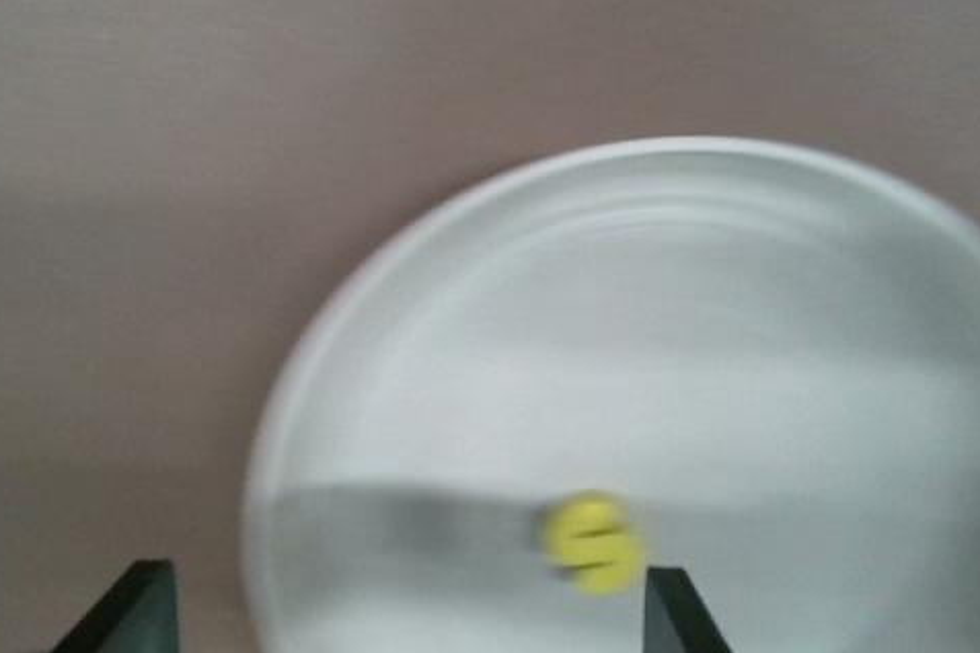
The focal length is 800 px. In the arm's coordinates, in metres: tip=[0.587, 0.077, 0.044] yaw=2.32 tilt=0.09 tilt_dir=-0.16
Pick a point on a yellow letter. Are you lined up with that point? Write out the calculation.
Yellow letter: at (588, 541)
Where the gripper would land: (436, 502)
Gap right in the image: about 0.038 m
Gap up in the image: about -0.009 m
Image right, in the arm's axes = (cos(yaw), sin(yaw)) = (cos(2.32), sin(2.32)) = (-0.681, 0.732)
Image up, in the arm's axes = (-sin(yaw), cos(yaw)) = (-0.732, -0.681)
Move = gap right * image right + gap up * image up = 0.038 * (-0.681, 0.732) + (-0.009) * (-0.732, -0.681) = (-0.019, 0.034) m
Target = tip + move = (0.587, 0.077) + (-0.019, 0.034) = (0.568, 0.111) m
Distance to move = sqrt((-0.019)^2 + 0.034^2) = 0.039 m
Lined up (within 0.02 m)? 0.039 >= 0.02, so no
